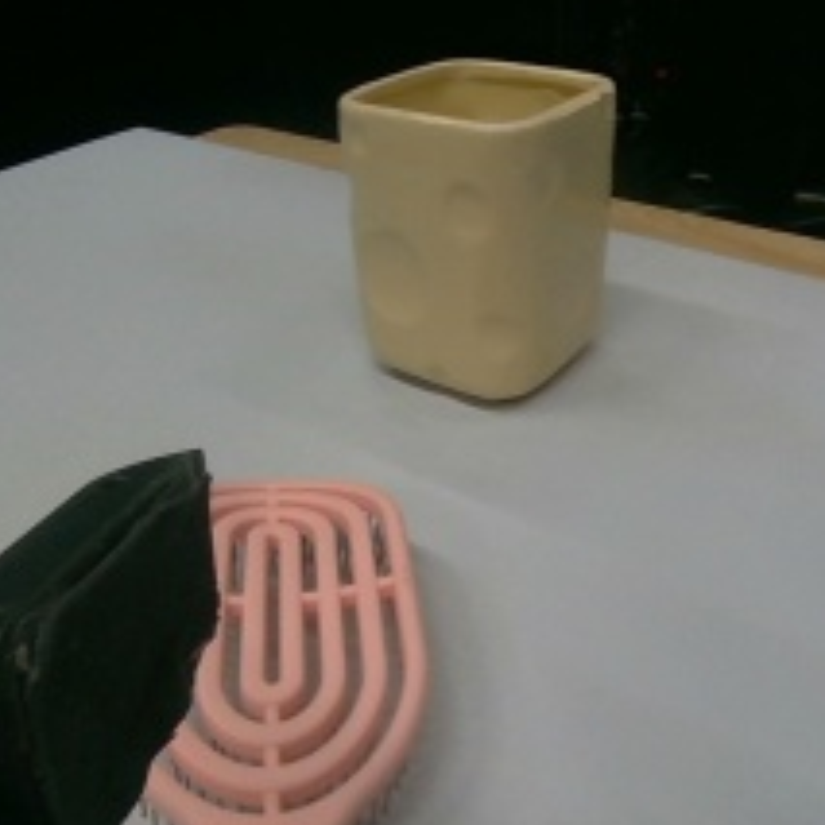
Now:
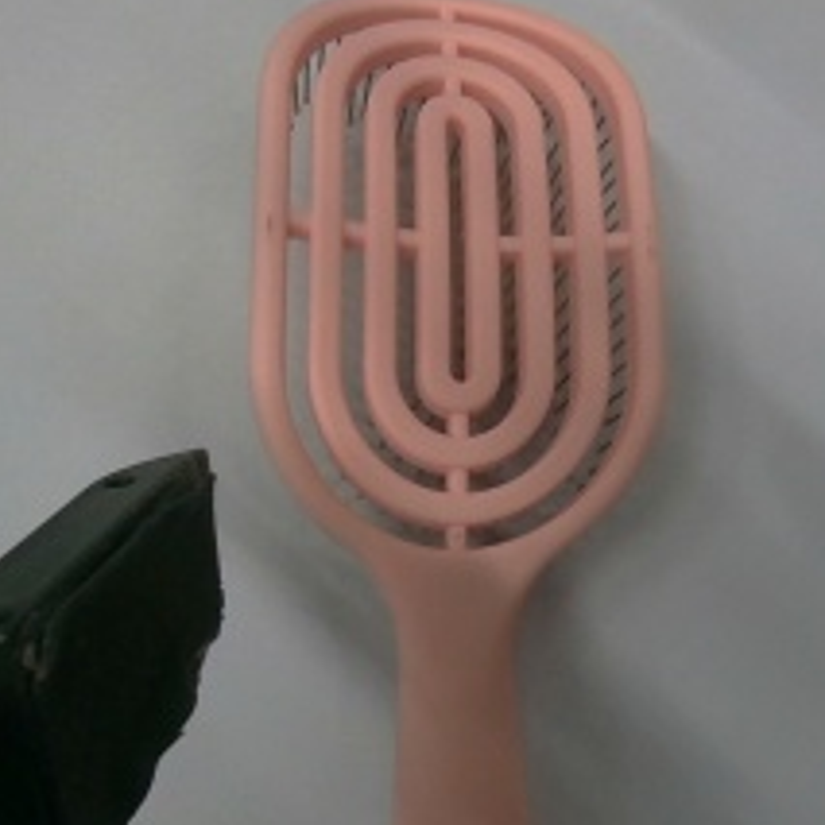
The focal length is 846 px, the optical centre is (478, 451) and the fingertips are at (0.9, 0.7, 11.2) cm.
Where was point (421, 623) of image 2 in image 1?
out of view
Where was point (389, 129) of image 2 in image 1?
[227, 541]
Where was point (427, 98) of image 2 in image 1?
[254, 526]
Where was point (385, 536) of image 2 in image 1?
[214, 809]
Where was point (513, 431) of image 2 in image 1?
[315, 713]
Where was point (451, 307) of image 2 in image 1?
[266, 641]
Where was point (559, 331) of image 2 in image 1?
[348, 644]
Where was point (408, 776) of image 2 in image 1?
out of view
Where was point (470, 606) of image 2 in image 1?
out of view
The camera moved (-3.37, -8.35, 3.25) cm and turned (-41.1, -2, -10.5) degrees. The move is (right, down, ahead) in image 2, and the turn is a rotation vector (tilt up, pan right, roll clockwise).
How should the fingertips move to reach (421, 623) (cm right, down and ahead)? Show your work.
Same point in image 1: out of view, so can't triangulate
Depth by eye ≈ 14.6 cm
Right of the camera = (x - centre x) × depth / focal length = (421 - 478) × 14.6 / 846 = -1.0 cm
Down from the camera = (y - centre y) × depth / focal length = (623 - 451) × 14.6 / 846 = 3.0 cm
Offset = (right, down, depth) - fingertips = (-1.0, 3.0, 14.6) - (0.9, 0.7, 11.2) = (-1.9, 2.3, 3.4) cm
Between the fingers? no
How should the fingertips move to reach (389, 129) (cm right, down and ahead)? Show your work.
Same point in image 1: (227, 541)
Lens distortion: small
Without the rotation = (227, 541) rotated by (41.1, 2, 10.5) degrees = (256, -198)
Parallax in y = -198 - 129 = -327 px
Pixels from centre = -198 - 451 = -649 px
Depth = (focal length × move down - pixels from centre × move ahead) / parallax = (846 × (-8.35) - (-649) × 3.25) / (-327) = (-7064.1 - (-2109.25)) / (-327) = -4954.85 / (-327) = 15.2 cm
Right of the camera = (x - centre x) × depth / focal length = (389 - 478) × 15.2 / 846 = -1.6 cm
Down from the camera = (y - centre y) × depth / focal length = (129 - 451) × 15.2 / 846 = -5.8 cm
Offset = (right, down, depth) - fingertips = (-1.6, -5.8, 15.2) - (0.9, 0.7, 11.2) = (-2.5, -6.5, 4.0) cm
Between the fingers? no
